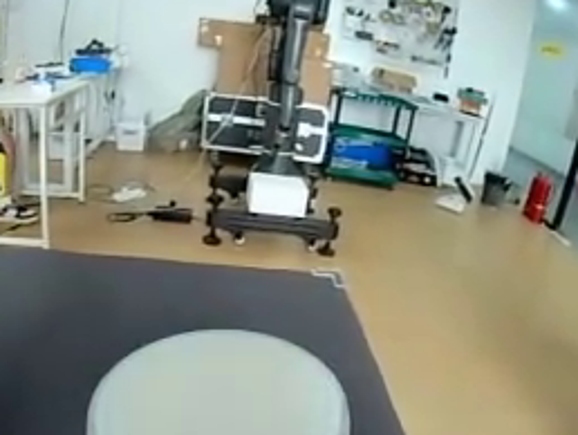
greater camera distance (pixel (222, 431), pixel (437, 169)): pixel (437, 169)
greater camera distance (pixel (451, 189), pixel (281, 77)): pixel (451, 189)
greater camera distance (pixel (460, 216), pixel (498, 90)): pixel (498, 90)
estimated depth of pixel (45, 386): 0.33 m
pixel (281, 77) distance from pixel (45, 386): 2.14 m
